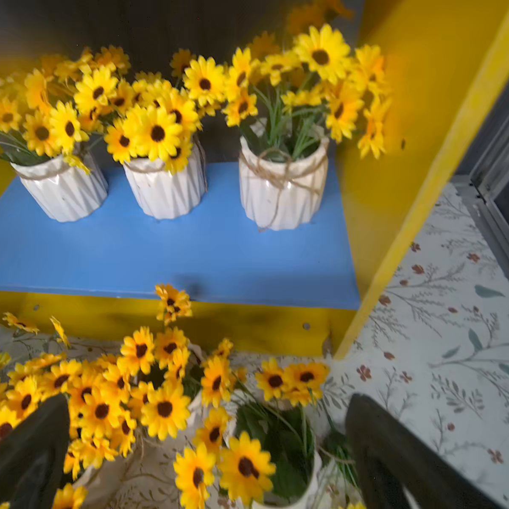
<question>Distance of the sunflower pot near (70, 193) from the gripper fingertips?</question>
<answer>0.339 m</answer>
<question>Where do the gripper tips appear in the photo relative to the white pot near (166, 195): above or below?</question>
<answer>below</answer>
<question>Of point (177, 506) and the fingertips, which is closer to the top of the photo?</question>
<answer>the fingertips</answer>
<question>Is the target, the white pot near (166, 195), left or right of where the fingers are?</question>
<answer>left</answer>
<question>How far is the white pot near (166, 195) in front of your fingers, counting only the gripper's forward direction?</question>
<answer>0.261 m</answer>
